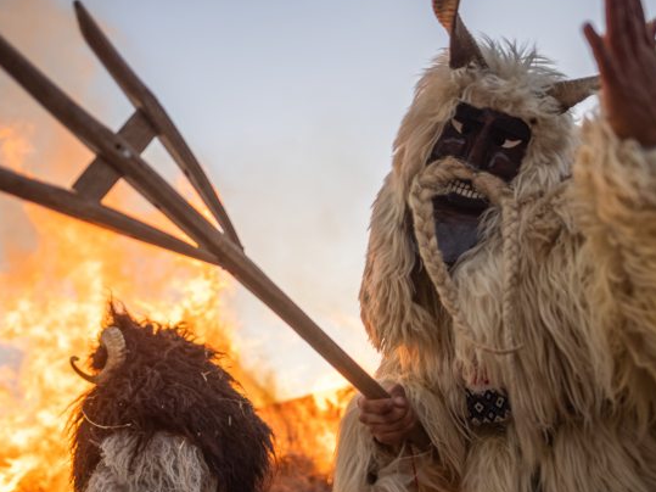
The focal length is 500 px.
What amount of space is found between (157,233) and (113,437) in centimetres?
170

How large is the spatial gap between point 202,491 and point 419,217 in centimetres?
183

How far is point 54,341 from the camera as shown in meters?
6.64

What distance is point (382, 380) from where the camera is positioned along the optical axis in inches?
83.7

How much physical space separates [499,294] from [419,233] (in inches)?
14.6

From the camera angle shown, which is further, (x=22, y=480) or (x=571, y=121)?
(x=22, y=480)

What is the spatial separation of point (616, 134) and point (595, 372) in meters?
0.71

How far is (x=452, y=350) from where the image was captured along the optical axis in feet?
6.41

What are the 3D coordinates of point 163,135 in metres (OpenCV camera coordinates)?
(-0.45, -0.30, 1.43)

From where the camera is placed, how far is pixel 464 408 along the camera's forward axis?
1.85 metres

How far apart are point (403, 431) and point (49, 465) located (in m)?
5.79

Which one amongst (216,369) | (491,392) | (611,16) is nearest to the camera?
(611,16)

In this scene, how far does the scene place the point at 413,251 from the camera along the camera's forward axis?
6.54 ft

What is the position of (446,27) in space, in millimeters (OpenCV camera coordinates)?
(488, -894, 2064)

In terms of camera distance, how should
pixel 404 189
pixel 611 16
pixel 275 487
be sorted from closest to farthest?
pixel 611 16
pixel 404 189
pixel 275 487

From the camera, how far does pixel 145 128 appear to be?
1386mm

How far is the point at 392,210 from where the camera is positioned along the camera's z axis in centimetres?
212

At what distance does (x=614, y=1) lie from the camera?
1.20 meters

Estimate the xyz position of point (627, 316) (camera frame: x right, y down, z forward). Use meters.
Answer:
(0.84, 0.20, 1.36)

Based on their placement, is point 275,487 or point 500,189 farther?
point 275,487

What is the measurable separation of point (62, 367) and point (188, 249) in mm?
5687

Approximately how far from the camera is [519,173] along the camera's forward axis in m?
1.92

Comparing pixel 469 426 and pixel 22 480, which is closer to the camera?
pixel 469 426
